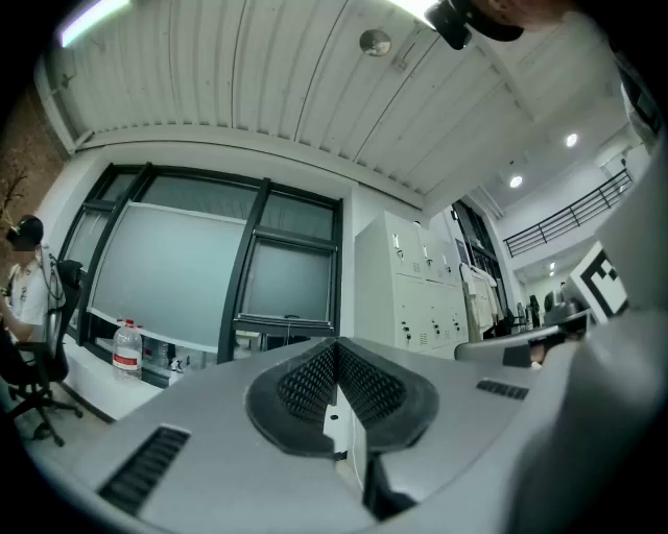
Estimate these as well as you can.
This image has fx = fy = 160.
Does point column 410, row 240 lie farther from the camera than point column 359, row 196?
no
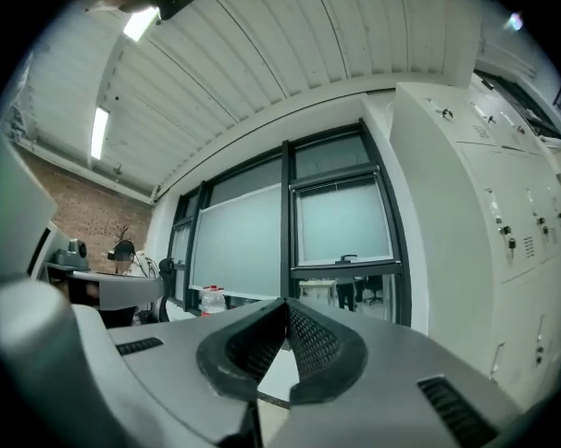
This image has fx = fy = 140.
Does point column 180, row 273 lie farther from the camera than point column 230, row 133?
yes
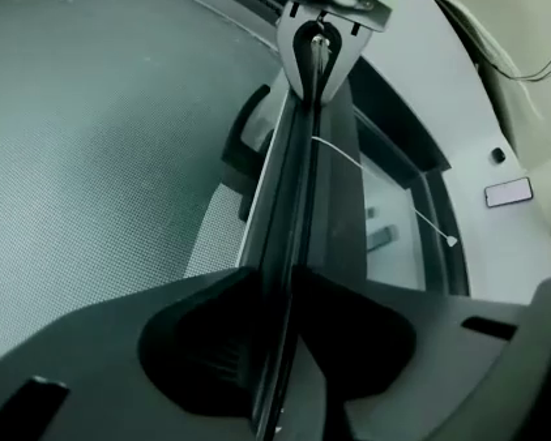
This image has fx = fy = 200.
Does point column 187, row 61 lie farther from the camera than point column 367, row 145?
no
